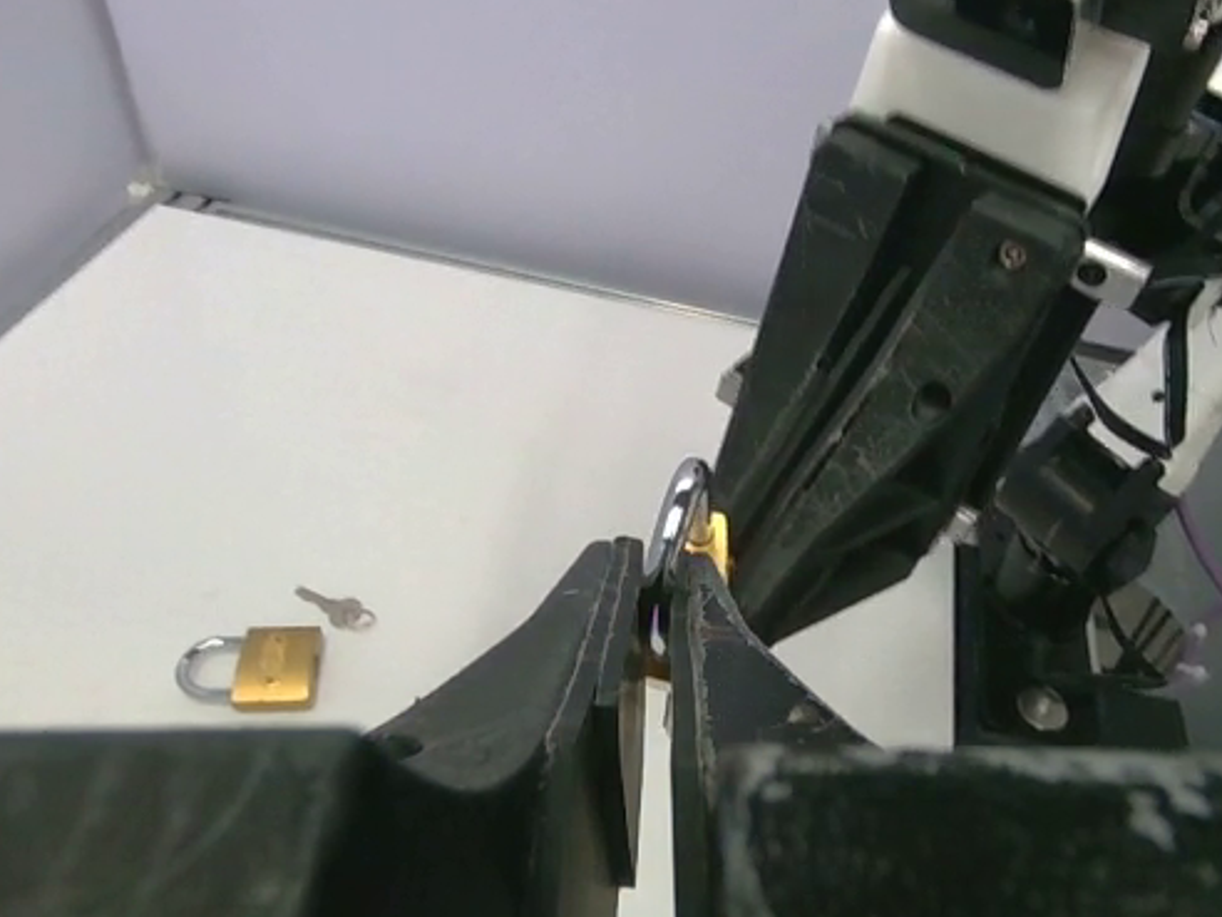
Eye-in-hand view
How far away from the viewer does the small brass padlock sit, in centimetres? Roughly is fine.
53 cm.

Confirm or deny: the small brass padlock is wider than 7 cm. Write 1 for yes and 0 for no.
0

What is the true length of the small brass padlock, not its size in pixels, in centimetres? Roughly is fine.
8 cm.

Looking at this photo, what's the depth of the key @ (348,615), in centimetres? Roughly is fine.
57 cm.

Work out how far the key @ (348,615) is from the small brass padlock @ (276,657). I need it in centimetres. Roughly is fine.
5 cm.

